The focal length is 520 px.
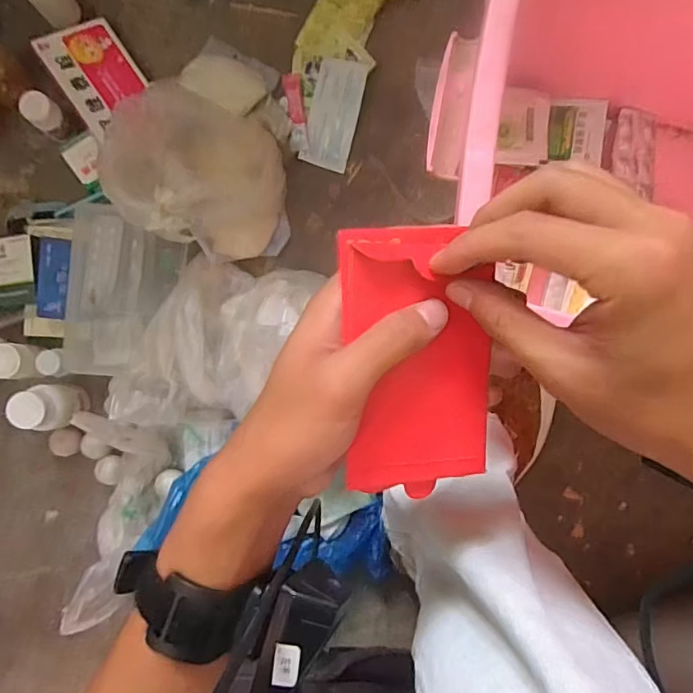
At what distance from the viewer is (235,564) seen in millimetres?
245

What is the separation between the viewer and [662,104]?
0.556m

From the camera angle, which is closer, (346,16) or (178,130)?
(178,130)

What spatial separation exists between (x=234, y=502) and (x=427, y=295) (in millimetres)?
130

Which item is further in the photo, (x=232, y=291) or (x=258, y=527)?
(x=232, y=291)

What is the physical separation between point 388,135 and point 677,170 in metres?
0.328

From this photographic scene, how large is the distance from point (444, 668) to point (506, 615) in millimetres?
57

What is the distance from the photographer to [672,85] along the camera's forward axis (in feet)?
1.772

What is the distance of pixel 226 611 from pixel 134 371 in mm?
300

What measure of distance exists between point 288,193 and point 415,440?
407mm

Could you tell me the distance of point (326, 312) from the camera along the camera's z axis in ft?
0.781

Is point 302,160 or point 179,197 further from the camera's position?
point 302,160

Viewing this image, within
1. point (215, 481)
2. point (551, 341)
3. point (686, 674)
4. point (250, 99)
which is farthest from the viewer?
point (250, 99)

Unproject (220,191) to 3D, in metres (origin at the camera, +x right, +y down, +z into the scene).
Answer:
(-0.121, -0.151, 0.519)

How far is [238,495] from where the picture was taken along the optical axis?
235 mm

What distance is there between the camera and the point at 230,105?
0.569 m

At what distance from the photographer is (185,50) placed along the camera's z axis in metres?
0.611

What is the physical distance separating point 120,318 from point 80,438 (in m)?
0.133

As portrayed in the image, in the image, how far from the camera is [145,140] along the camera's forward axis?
0.489 meters

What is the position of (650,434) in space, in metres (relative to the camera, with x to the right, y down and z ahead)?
(0.118, 0.034, 0.196)

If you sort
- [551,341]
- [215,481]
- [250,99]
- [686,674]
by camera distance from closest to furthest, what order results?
1. [551,341]
2. [215,481]
3. [686,674]
4. [250,99]

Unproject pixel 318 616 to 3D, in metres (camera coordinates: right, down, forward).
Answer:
(-0.013, 0.129, 0.245)

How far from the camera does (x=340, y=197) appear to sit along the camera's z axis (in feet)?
1.948
